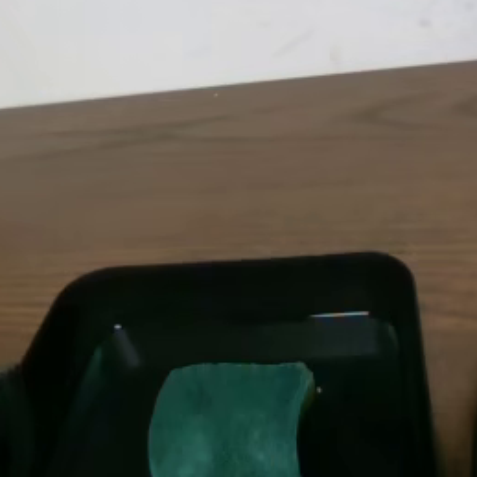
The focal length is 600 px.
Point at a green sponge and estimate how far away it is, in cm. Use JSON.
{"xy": [223, 461], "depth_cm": 23.6}
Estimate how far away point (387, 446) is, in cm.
25.9
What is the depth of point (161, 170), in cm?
50.3
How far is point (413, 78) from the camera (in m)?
0.574
